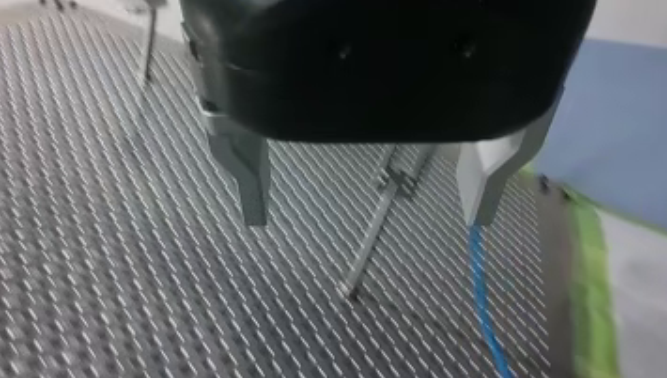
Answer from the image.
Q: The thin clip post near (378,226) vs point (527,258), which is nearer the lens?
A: the thin clip post near (378,226)
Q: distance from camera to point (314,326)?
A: 43.7 centimeters
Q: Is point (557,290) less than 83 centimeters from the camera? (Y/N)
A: Y
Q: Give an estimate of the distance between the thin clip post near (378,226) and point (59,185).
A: 27.9 centimeters
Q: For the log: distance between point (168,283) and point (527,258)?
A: 37.7 centimeters
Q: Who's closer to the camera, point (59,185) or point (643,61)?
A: point (59,185)
